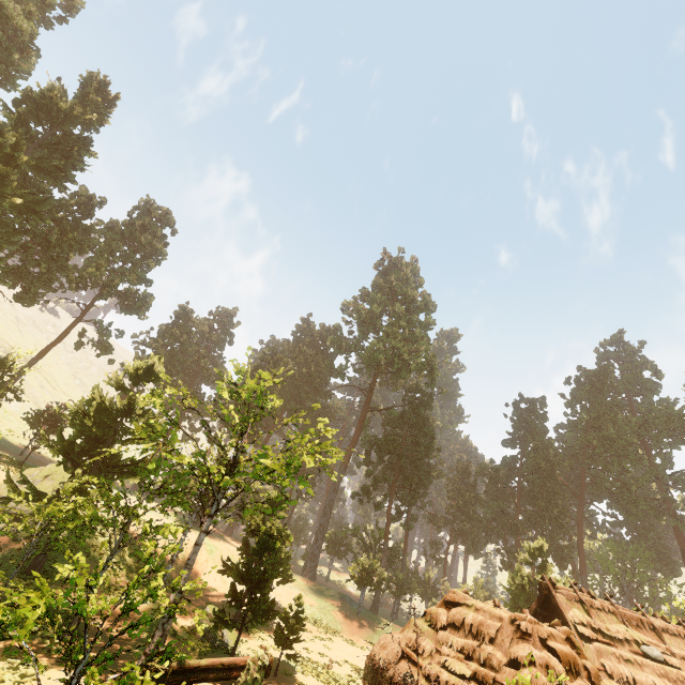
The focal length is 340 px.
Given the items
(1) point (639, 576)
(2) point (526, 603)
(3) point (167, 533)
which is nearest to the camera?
(3) point (167, 533)

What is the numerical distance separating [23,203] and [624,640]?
4798cm

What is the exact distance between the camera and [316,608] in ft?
109

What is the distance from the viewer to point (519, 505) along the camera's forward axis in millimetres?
53312

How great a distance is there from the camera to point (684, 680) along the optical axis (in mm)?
14273

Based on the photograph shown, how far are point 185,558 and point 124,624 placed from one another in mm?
28933

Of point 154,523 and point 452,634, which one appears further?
point 154,523

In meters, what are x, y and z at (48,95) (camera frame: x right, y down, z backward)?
(-25.17, -21.14, -29.34)

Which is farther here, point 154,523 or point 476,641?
point 154,523

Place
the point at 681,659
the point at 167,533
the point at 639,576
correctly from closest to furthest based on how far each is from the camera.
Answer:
the point at 167,533
the point at 681,659
the point at 639,576

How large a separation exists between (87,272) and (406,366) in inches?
1632

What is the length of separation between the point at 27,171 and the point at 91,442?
25038 millimetres

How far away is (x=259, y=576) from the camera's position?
19.5 m

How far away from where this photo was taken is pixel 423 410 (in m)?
53.2

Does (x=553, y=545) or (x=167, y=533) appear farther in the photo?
(x=553, y=545)

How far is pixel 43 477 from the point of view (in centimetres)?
2453

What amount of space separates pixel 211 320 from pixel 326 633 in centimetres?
4396

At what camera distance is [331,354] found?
61.0 metres

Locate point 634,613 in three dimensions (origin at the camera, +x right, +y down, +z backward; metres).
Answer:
(14.20, 13.21, -16.67)

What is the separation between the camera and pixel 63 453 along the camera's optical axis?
2067 centimetres

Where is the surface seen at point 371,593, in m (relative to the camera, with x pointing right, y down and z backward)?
(4.86, 41.45, -56.56)

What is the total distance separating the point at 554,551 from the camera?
44.8 metres

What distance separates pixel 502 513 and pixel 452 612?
49.5 metres
